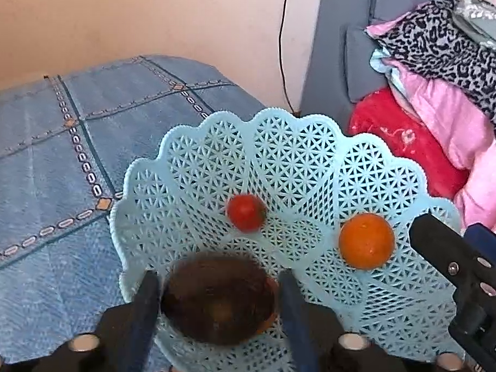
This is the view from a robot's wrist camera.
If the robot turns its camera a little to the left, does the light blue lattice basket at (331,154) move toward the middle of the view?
no
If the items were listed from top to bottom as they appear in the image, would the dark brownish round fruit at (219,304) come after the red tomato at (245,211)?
yes
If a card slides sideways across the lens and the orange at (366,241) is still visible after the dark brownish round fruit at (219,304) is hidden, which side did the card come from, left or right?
left
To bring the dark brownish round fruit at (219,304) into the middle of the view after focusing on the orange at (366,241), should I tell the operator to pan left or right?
left
